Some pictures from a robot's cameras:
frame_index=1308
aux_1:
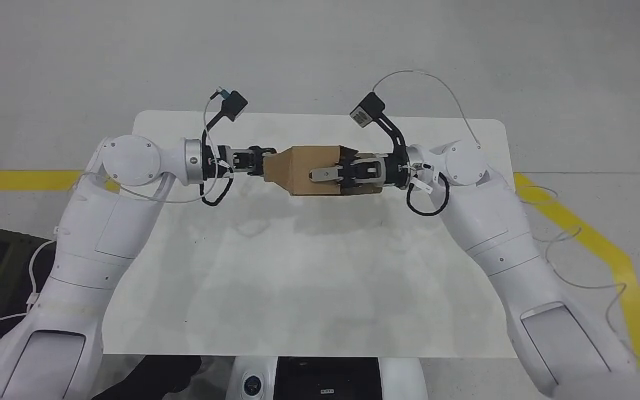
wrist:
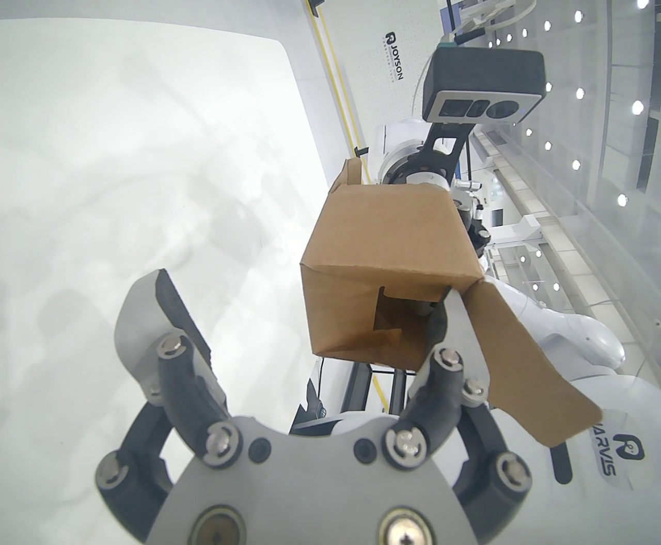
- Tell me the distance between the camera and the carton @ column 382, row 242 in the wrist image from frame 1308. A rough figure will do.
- approximately 12 cm
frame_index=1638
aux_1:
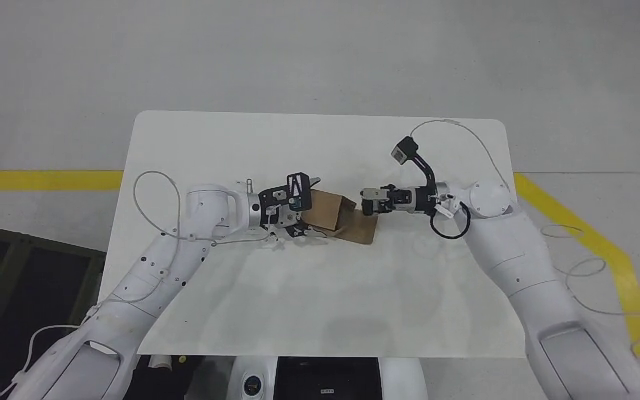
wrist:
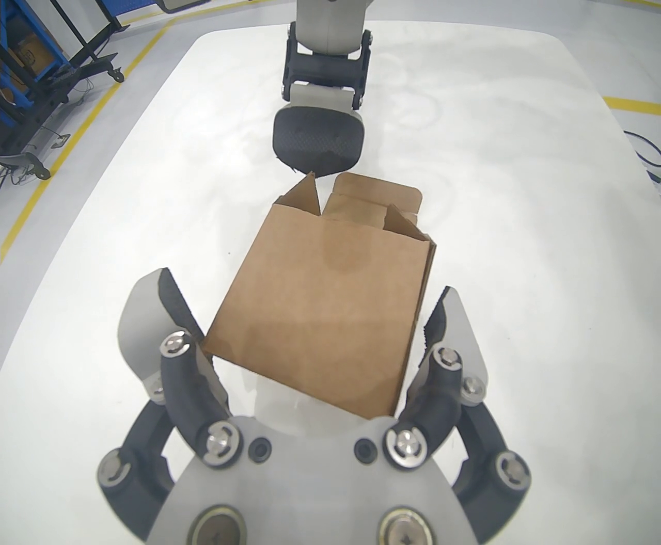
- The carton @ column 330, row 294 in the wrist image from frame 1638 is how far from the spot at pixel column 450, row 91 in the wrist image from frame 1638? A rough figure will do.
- approximately 33 cm
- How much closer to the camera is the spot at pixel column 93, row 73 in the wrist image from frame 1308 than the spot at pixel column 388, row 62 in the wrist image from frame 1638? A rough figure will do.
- 11 cm
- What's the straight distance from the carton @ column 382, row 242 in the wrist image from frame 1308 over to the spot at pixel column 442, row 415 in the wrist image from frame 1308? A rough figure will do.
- approximately 8 cm
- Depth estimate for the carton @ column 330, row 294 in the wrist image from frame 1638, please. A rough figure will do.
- approximately 10 cm
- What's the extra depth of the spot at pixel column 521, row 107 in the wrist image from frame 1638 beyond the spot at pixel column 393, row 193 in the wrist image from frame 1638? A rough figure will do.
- approximately 5 cm
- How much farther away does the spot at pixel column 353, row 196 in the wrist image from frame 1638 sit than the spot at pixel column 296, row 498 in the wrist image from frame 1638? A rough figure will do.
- approximately 16 cm
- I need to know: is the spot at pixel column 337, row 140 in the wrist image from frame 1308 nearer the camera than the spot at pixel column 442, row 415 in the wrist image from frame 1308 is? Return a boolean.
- false
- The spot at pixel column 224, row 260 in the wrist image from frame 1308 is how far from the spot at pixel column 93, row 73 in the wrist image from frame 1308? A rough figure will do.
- approximately 22 cm
